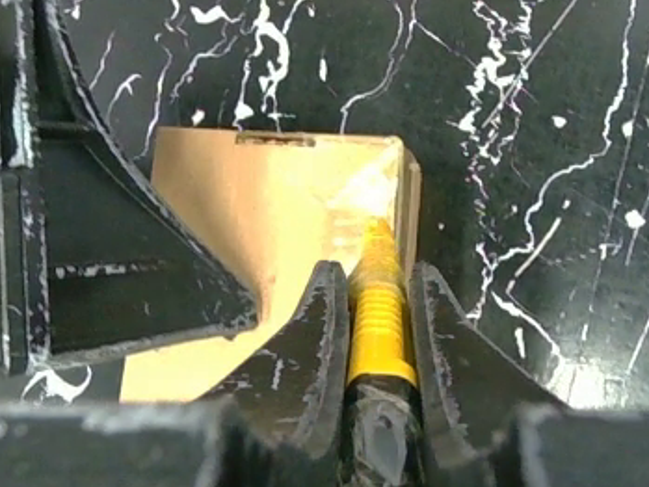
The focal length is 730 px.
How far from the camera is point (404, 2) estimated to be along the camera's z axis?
1.004 ft

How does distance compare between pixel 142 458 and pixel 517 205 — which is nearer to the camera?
pixel 142 458

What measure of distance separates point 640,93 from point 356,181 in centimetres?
12.4

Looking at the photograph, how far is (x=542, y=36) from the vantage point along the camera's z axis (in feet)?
0.949

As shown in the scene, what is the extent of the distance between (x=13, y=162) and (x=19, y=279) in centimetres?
2.9

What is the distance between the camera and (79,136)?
202 mm

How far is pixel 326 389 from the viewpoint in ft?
0.288

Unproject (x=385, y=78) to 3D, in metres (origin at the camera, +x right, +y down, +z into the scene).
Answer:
(0.026, -0.070, 0.304)

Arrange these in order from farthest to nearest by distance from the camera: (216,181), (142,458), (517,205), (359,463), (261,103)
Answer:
(261,103) → (517,205) → (216,181) → (359,463) → (142,458)

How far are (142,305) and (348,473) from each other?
142 millimetres

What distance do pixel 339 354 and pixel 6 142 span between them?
12.9 centimetres

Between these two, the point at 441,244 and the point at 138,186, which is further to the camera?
the point at 441,244

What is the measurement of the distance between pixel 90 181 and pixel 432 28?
0.534 ft

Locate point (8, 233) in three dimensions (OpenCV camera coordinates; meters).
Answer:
(-0.075, -0.003, 0.181)

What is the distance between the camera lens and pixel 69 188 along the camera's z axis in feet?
0.667

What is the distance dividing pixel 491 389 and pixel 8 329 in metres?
0.133

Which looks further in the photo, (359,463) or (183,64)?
(183,64)

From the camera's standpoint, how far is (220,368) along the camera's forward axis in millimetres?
254

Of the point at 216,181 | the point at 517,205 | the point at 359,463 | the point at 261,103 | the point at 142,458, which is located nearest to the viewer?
the point at 142,458

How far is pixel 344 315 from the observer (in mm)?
116

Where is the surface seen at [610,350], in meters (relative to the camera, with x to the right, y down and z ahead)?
(0.108, 0.041, 0.269)

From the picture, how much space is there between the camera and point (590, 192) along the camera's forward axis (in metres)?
0.277

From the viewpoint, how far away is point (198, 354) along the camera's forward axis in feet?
0.842
